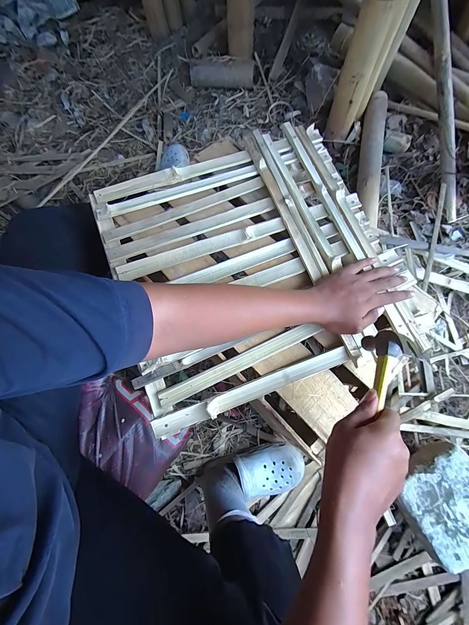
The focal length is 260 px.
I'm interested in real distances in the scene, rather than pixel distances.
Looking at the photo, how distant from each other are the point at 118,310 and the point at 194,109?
118.4 centimetres

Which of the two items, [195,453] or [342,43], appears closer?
[195,453]

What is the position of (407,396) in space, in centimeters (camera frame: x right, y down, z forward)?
(46.3, 22.5, 70.5)

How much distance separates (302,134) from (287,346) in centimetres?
47.0

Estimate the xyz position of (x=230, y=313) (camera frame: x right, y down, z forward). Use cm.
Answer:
(-0.5, 0.1, 32.7)

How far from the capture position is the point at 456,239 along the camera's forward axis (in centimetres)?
88.8

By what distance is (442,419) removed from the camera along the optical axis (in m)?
0.69

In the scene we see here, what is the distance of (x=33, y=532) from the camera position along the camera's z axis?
22.7 cm

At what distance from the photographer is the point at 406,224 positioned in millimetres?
930

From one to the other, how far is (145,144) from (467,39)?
135.8 cm

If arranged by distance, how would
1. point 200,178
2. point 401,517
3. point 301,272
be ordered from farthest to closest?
point 401,517 > point 200,178 > point 301,272

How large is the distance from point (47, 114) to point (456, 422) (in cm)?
173.4

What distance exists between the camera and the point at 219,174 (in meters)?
0.56

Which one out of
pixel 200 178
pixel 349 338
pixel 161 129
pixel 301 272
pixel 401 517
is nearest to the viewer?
pixel 349 338

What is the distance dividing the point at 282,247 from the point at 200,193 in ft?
0.67

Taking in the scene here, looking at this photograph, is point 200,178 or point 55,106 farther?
point 55,106

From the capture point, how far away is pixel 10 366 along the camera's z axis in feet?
0.66

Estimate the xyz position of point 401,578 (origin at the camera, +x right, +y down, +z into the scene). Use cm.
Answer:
(40.2, 64.3, 63.4)

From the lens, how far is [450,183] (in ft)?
2.87

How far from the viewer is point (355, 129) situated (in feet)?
3.16

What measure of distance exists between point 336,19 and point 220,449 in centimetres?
182.0

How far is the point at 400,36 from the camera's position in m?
0.82

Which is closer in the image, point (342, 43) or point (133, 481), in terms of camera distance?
point (133, 481)
